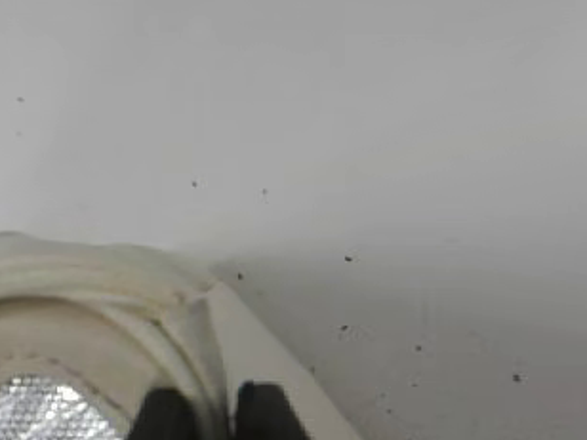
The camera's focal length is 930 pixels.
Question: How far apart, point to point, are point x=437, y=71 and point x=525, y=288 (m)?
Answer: 0.064m

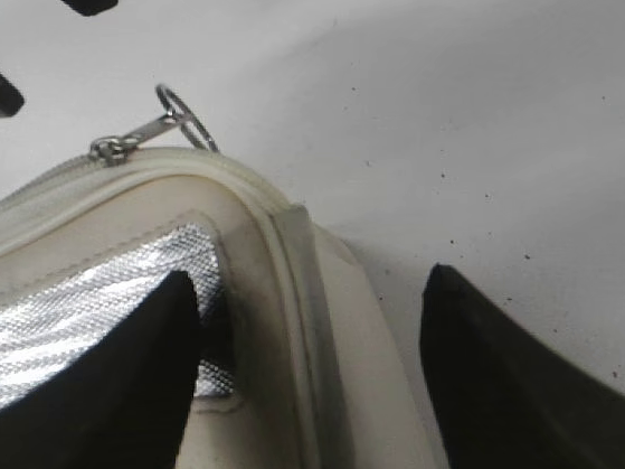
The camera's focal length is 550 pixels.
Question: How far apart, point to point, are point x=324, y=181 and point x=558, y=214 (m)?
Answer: 0.099m

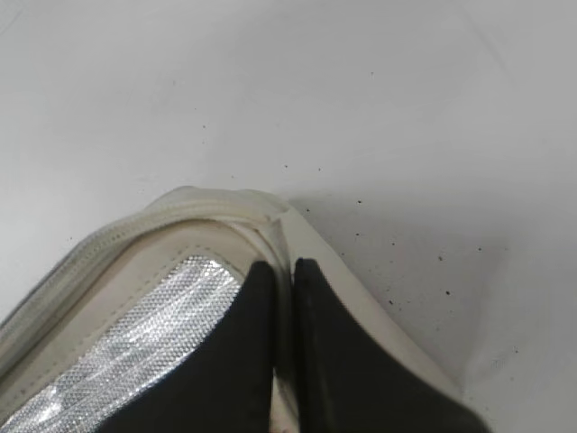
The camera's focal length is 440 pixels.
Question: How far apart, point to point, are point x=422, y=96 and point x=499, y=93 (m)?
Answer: 0.040m

